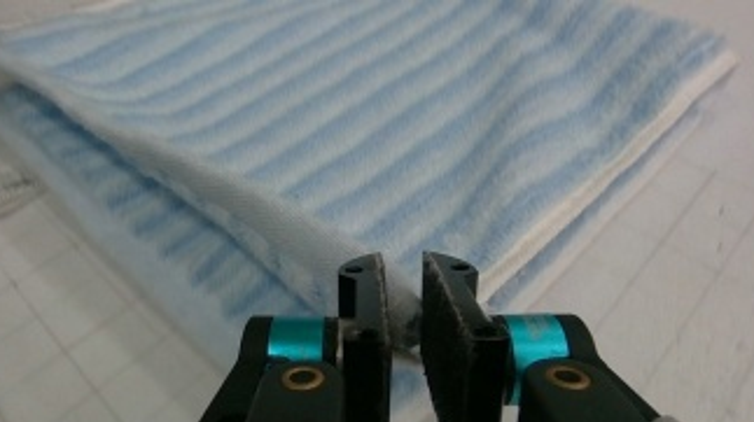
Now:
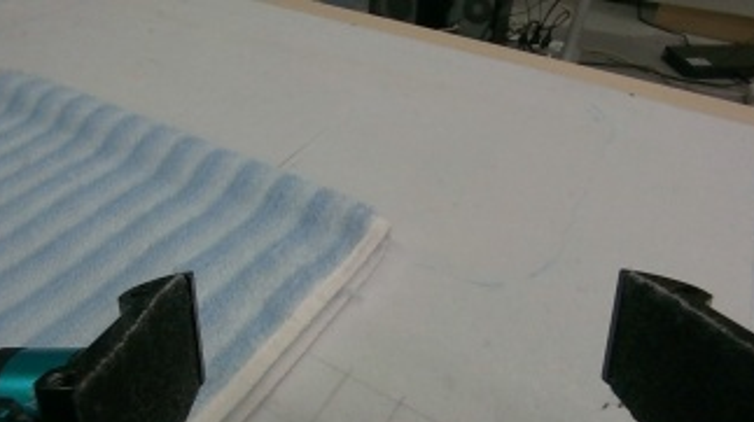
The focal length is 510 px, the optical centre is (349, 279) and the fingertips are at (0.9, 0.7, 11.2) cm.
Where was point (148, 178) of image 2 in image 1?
[496, 10]
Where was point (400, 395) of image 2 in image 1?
out of view
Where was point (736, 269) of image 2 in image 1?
out of view
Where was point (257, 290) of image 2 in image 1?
[623, 97]
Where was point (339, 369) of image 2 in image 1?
[706, 169]
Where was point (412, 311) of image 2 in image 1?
out of view
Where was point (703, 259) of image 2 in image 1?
out of view
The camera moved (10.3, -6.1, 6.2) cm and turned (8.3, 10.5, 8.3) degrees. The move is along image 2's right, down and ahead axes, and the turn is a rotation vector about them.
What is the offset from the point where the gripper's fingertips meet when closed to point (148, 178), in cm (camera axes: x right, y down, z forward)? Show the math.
In image 1: (496, 10)
Lens distortion: small
Corrected for the turn = (496, 10) rotated by (-8.3, -10.5, -8.3) degrees = (362, 94)
Parallax in x = 362 - 148 = 214 px
Pixels from centre = 362 - 349 = 13 px
Depth = (focal length * move right - pixels from centre * move ahead) / parallax = (510 * 10.3 - 13 * 6.2) / 214 = (5253 - 80.6) / 214 = 5172.4 / 214 = 24.2 cm
Right of the camera = (x - centre x) * depth / focal length = (148 - 349) * 24.2 / 510 = -9.5 cm
Down from the camera = (y - centre y) * depth / focal length = (178 - 279) * 24.2 / 510 = -4.8 cm
From the fingertips = (right, down, depth) - fingertips = (-9.5, -4.8, 24.2) - (0.9, 0.7, 11.2) = (-10.4, -5.5, 13.0) cm
Between the fingers? no
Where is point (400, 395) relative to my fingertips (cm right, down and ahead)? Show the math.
In image 1: out of view, so can't triangulate
Depth ~ 16.2 cm
Right of the camera = (x - centre x) * depth / focal length = (400 - 349) * 16.2 / 510 = 1.6 cm
Down from the camera = (y - centre y) * depth / focal length = (395 - 279) * 16.2 / 510 = 3.7 cm
From the fingertips = (right, down, depth) - fingertips = (1.6, 3.7, 16.2) - (0.9, 0.7, 11.2) = (0.7, 3.0, 5.0) cm
Between the fingers? no
